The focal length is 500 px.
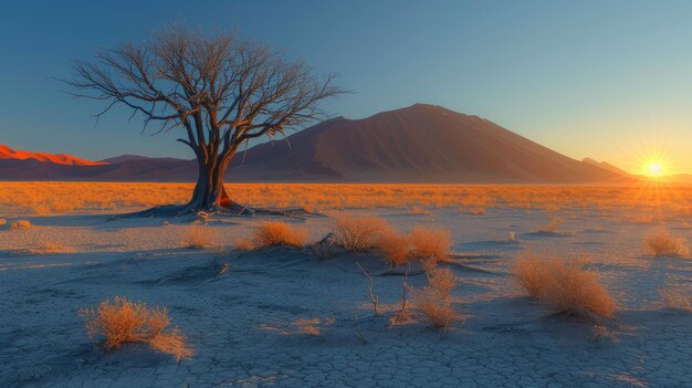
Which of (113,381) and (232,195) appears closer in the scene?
(113,381)

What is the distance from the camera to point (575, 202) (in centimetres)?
3291

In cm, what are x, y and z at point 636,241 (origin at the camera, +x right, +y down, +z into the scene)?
(812, 133, 1388)

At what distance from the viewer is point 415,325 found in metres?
5.93

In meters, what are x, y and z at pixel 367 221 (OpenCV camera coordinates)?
(0.44, 0.56, 10.05)

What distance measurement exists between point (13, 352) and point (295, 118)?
16.2 m

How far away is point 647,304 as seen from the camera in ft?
22.9

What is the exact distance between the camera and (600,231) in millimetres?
16438

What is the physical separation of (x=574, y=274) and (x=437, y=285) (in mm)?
1744

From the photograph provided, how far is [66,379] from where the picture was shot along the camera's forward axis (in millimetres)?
4453

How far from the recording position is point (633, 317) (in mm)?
6336

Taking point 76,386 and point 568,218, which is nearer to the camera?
point 76,386

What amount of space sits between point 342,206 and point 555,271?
2115cm

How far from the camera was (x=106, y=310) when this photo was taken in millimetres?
5145

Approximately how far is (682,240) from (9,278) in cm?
1479

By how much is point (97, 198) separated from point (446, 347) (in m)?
34.3

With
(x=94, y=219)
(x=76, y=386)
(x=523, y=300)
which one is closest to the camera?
(x=76, y=386)

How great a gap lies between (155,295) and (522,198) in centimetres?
3355

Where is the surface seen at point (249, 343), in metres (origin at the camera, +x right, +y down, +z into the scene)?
(-1.06, 1.64, 5.44)

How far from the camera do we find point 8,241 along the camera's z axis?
13.3 metres

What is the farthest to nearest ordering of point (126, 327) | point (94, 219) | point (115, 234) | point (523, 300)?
1. point (94, 219)
2. point (115, 234)
3. point (523, 300)
4. point (126, 327)

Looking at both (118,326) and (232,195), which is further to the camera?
(232,195)

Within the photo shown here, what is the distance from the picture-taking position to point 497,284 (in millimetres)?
8344
